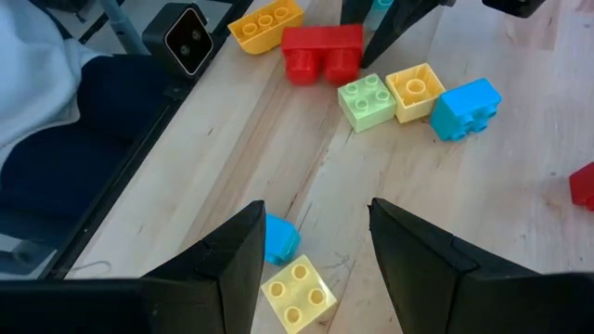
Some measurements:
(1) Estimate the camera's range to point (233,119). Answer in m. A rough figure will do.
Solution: 0.25 meters or so.
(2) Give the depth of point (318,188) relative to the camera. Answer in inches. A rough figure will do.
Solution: Roughly 8 inches.
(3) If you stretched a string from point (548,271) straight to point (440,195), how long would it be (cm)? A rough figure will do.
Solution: It comes to 7 centimeters.
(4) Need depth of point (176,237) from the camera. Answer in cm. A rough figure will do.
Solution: Estimated at 21 centimeters.
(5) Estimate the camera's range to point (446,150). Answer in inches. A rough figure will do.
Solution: 8 inches.
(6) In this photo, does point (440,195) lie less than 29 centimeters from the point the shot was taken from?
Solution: yes
